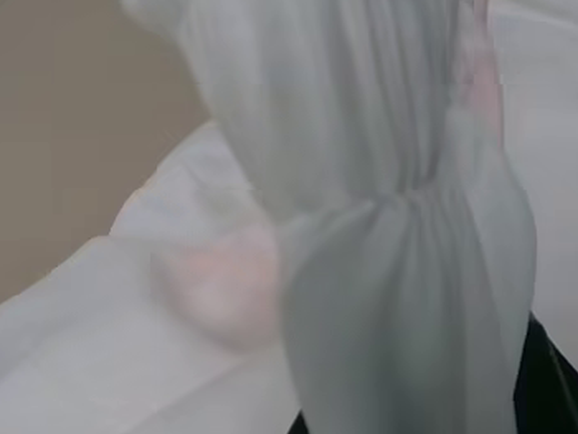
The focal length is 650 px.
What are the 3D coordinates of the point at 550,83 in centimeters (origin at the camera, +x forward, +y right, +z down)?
(23.8, 9.8, -5.0)

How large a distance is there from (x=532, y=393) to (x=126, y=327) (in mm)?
164

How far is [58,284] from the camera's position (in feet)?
0.75

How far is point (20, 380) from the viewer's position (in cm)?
20.9

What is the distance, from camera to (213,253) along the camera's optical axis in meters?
0.21

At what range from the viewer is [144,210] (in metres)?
0.23

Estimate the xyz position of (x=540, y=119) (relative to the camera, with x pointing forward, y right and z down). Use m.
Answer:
(0.230, 0.091, -0.036)

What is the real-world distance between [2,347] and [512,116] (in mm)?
191

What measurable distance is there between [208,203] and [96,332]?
0.05 m

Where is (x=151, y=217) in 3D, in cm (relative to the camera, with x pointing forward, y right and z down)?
(22.9, -4.6, 0.0)

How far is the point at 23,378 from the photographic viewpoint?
0.21 meters

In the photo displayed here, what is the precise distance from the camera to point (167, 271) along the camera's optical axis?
8.35 inches

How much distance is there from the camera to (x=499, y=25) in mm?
257

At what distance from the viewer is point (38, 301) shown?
226 millimetres

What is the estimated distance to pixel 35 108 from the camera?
28.0cm
